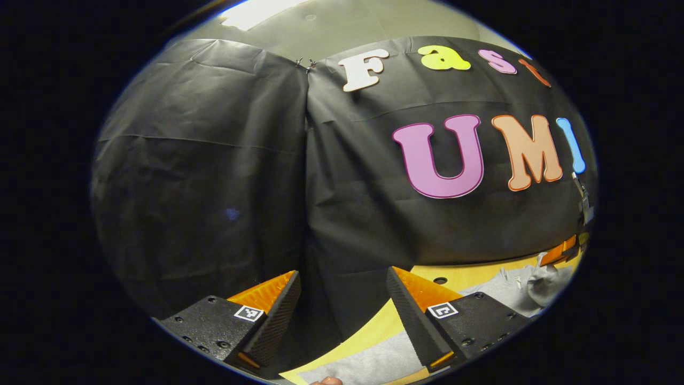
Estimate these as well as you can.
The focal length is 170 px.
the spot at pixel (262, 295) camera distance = 9.0 centimetres
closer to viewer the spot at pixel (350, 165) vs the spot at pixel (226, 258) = the spot at pixel (226, 258)
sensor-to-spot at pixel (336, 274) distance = 67.8 centimetres
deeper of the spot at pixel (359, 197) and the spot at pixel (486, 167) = the spot at pixel (359, 197)
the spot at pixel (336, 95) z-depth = 75.0 centimetres
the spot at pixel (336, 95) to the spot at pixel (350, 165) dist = 44.4 centimetres
